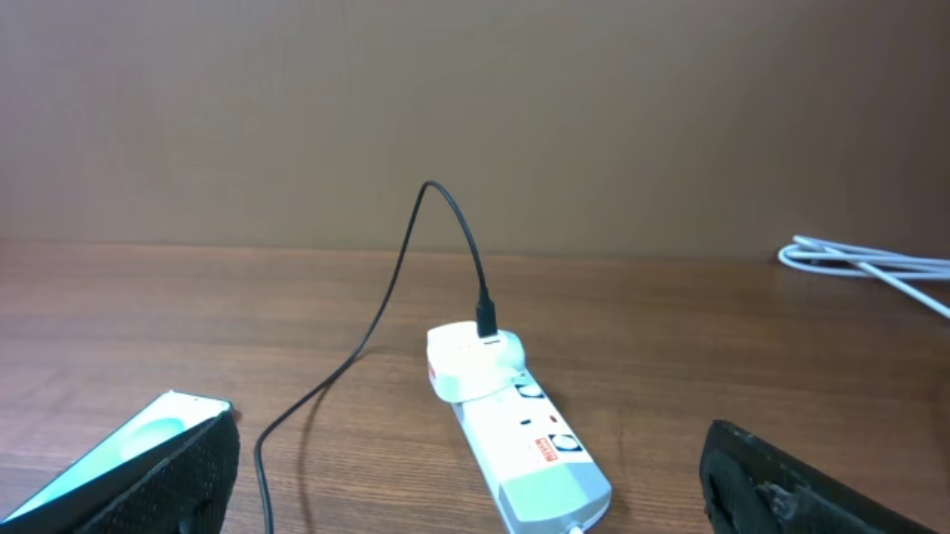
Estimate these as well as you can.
Operator: Tell me the distance between the camera and the phone. Report lengths in inches.
Robot: 14.3
Operator: Is the gripper more to the left than the phone is?
Robot: nope
